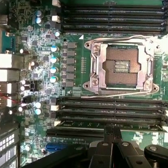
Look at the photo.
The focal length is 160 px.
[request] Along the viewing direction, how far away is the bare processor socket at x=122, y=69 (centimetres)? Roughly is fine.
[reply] It's 21cm away.
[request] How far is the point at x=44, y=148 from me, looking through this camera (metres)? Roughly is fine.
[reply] About 0.24m.
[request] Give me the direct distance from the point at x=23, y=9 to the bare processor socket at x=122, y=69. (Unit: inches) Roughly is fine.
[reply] I'd say 6in.
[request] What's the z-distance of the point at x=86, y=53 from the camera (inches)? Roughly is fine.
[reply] It's 9in away.
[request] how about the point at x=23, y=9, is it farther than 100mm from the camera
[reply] Yes.
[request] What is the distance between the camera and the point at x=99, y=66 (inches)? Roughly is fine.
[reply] I'd say 8in.
